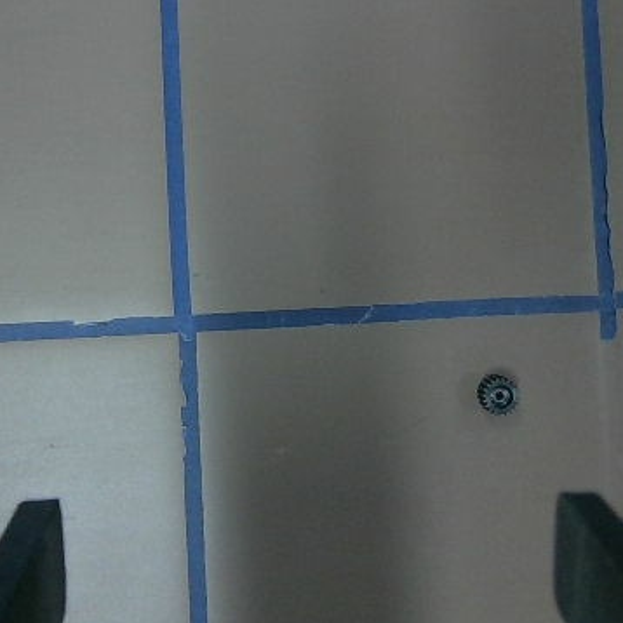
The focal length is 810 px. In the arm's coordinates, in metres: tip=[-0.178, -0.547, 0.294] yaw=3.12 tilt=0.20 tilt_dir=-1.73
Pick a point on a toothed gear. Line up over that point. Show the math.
Toothed gear: at (498, 394)
Where the gripper would land: (254, 369)
Gap right in the image ≈ 0.139 m
Gap up in the image ≈ -0.016 m
Image right, in the arm's axes = (cos(yaw), sin(yaw)) = (cos(3.12), sin(3.12)) = (-1.000, 0.022)
Image up, in the arm's axes = (-sin(yaw), cos(yaw)) = (-0.022, -1.000)
Move = gap right · image right + gap up · image up = 0.139 · (-1.000, 0.022) + (-0.016) · (-0.022, -1.000) = (-0.139, 0.019) m
Target = tip + move = (-0.178, -0.547) + (-0.139, 0.019) = (-0.317, -0.528) m
Distance to move = √((-0.139)² + 0.019²) = 0.140 m
Lined up before moving (within 0.02 m)? 0.140 ≥ 0.02, so no
